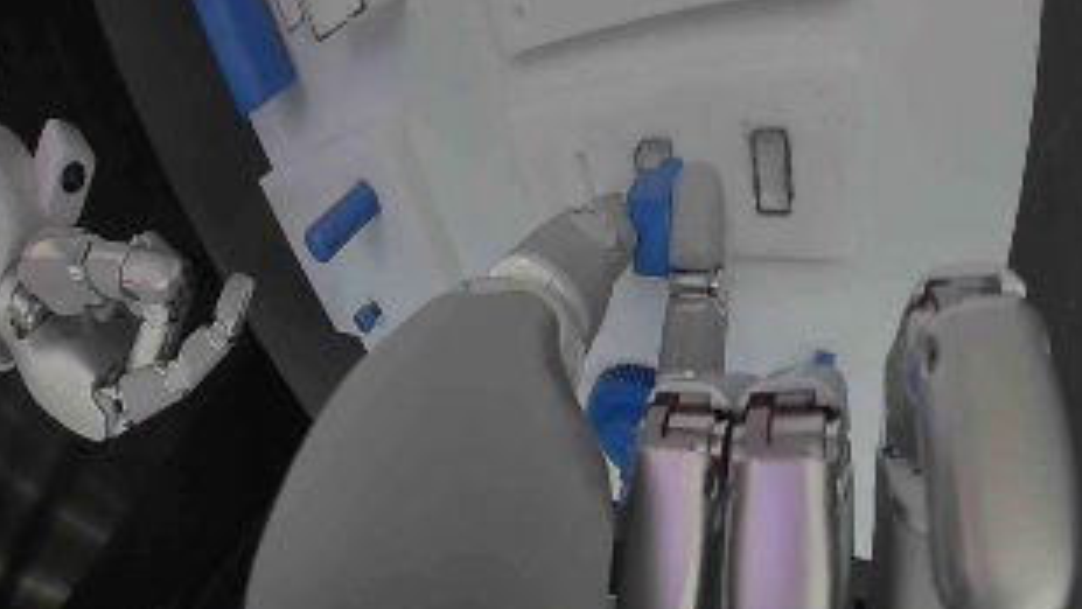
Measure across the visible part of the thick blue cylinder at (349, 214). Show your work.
Real span ≈ 3.6 cm
Edges: (312, 252), (374, 191)
Apparent span = √((374 − 312)² + (252 − 191)²) = 87 px
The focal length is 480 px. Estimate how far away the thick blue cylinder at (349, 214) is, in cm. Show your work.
Distance from the camera = focal length × real span / apparent span = 480 × 3.6 / 87 = 19.9 cm
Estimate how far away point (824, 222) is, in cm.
13.3
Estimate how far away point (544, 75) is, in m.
0.153
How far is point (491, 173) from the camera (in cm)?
18.6
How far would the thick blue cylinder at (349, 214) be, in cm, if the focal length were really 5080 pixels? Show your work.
Distance from the camera = focal length × real span / apparent span = 5080 × 3.6 / 87 = 210.2 cm
